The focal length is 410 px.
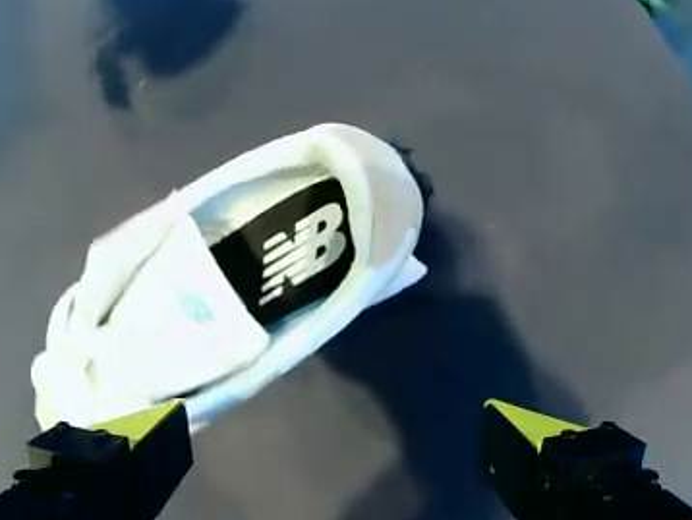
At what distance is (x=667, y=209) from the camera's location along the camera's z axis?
0.226 meters

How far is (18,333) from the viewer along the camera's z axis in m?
0.268

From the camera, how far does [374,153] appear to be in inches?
5.65

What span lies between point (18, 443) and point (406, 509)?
35.4 cm

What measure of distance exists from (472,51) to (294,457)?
0.295 metres

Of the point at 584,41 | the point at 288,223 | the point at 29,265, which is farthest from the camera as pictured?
the point at 29,265

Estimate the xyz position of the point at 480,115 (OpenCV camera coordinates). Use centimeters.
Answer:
(8.6, -9.2, 24.1)

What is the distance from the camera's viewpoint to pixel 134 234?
16.8 centimetres

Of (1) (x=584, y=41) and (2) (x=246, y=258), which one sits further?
(1) (x=584, y=41)

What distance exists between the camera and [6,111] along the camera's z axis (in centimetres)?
27.8

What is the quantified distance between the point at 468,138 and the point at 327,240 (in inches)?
4.57

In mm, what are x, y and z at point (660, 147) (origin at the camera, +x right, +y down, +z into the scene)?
(232, -81, 228)

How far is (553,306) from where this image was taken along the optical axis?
0.234 metres

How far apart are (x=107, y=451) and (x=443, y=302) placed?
0.676ft

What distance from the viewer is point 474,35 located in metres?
0.242

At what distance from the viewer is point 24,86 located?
0.277 meters

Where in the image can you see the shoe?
(244, 283)

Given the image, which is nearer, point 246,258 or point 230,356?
point 230,356
